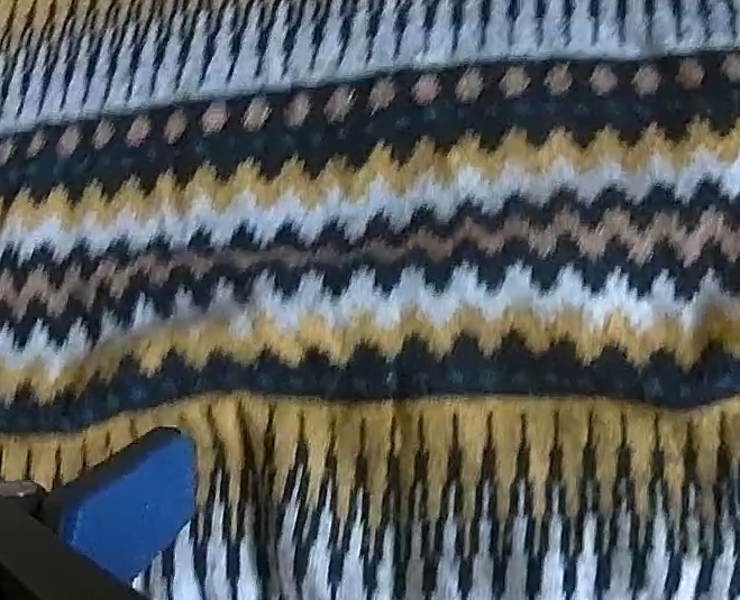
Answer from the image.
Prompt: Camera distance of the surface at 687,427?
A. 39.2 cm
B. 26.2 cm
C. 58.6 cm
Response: B.

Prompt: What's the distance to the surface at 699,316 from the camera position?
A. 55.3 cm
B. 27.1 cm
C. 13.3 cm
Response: B.

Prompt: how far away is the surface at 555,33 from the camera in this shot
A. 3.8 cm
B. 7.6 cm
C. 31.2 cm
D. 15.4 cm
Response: C.

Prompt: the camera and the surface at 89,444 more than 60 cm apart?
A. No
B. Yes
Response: A.

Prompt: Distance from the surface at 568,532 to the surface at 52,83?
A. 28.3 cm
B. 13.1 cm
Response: A.

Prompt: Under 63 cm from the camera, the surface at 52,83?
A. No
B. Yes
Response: B.

